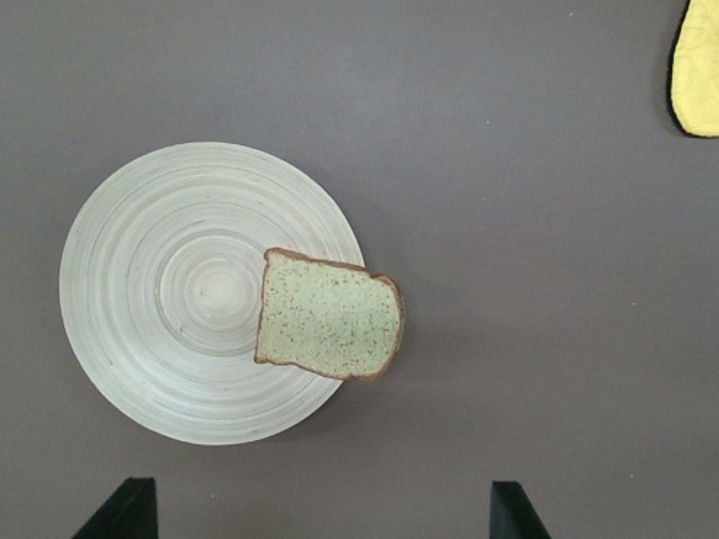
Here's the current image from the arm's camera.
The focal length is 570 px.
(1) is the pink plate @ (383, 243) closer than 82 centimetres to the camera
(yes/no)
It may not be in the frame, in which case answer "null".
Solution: null
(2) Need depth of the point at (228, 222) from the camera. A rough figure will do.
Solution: I'd estimate 56 centimetres.
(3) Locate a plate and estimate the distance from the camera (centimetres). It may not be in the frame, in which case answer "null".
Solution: (169, 287), 58 centimetres
